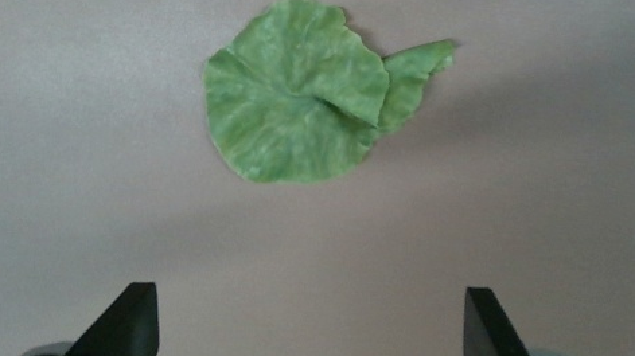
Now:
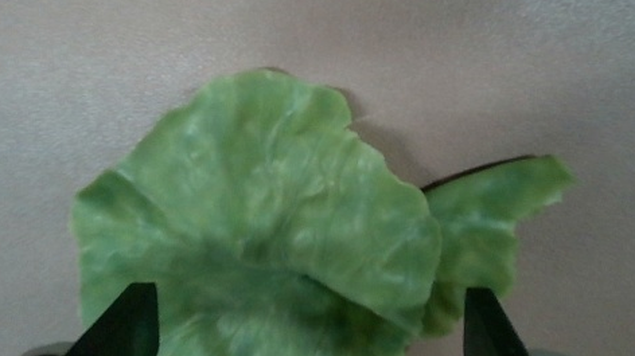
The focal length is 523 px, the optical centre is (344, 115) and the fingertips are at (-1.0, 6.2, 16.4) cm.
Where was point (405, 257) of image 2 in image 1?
[370, 88]
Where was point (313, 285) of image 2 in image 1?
[326, 104]
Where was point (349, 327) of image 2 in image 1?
[344, 127]
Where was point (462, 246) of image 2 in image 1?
[399, 84]
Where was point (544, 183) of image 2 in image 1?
[441, 52]
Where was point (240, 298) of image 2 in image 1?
[289, 114]
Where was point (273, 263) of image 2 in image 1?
[307, 94]
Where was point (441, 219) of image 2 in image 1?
[390, 72]
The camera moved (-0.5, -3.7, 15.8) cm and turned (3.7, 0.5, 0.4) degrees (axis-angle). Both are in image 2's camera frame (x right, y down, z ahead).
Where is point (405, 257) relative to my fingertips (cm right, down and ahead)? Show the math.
In image 1: (370, 88)
Lens distortion: small
With the camera's turn undone = (370, 88) rotated by (-3.7, -0.5, -0.4) degrees = (365, 122)
Disparity in y = 122 − 257 = -135 px
Pixels from centre = 122 − 115 = 7 px
Depth = (focal length × move down − pixels from centre × move ahead) / disparity = (523 × (-3.7) − 7 × 15.8) / (-135) = (-1935.1 − 110.6) / (-135) = -2045.7 / (-135) = 15.2 cm
Right of the camera = (x − centre x) × depth / focal length = (405 − 344) × 15.2 / 523 = 1.8 cm
Down from the camera = (y − centre y) × depth / focal length = (257 − 115) × 15.2 / 523 = 4.1 cm
Offset = (right, down, depth) − fingertips = (1.8, 4.1, 15.2) − (-1.0, 6.2, 16.4) = (2.8, -2.1, -1.2) cm
Between the fingers? no
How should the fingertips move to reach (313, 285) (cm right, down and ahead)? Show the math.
In image 1: (326, 104)
Lens distortion: small
With the camera's turn undone = (326, 104) rotated by (-3.7, -0.5, -0.4) degrees = (321, 138)
Disparity in y = 138 − 285 = -147 px
Pixels from centre = 138 − 115 = 23 px
Depth = (focal length × move down − pixels from centre × move ahead) / disparity = (523 × (-3.7) − 23 × 15.8) / (-147) = (-1935.1 − 363.4) / (-147) = -2298.5 / (-147) = 15.6 cm
Right of the camera = (x − centre x) × depth / focal length = (313 − 344) × 15.6 / 523 = -0.9 cm
Down from the camera = (y − centre y) × depth / focal length = (285 − 115) × 15.6 / 523 = 5.1 cm
Offset = (right, down, depth) − fingertips = (-0.9, 5.1, 15.6) − (-1.0, 6.2, 16.4) = (0.1, -1.1, -0.8) cm
Between the fingers? maybe
